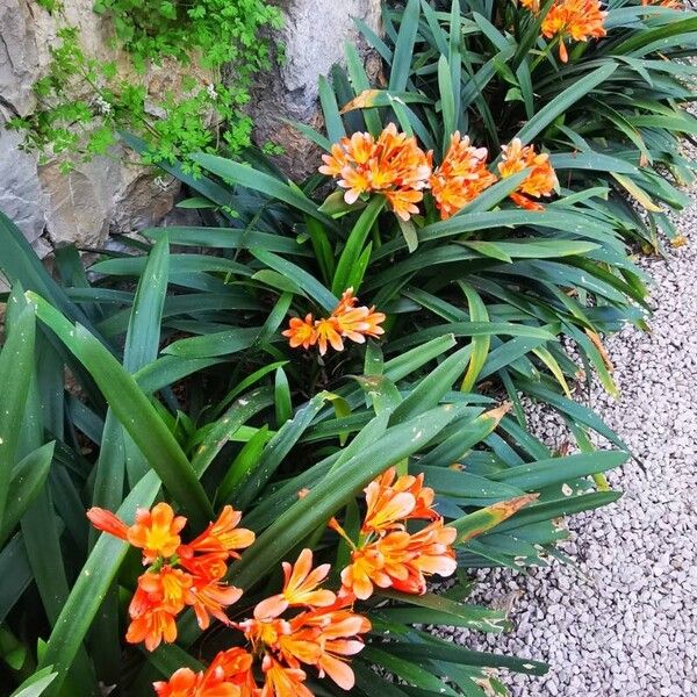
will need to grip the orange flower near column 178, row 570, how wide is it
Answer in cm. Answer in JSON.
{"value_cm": 15.8}
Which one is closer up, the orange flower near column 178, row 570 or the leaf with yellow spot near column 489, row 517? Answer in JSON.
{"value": "orange flower"}
